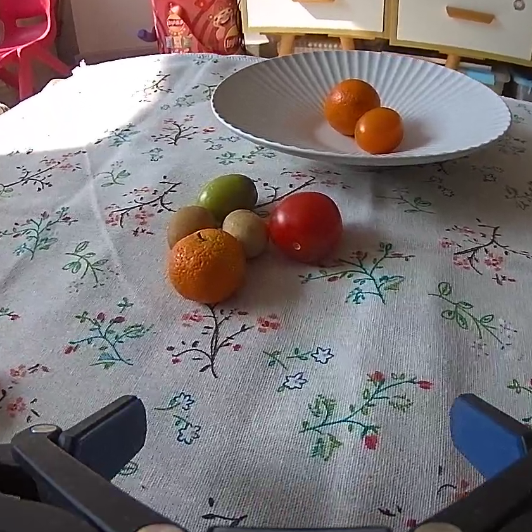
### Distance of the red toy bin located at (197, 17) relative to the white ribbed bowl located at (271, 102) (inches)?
40.1 inches

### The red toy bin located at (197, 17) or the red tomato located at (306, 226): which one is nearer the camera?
the red tomato

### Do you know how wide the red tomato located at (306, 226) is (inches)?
1.4 inches

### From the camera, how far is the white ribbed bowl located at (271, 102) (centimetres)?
33.9 centimetres

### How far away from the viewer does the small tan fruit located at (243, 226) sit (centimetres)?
23.0 centimetres

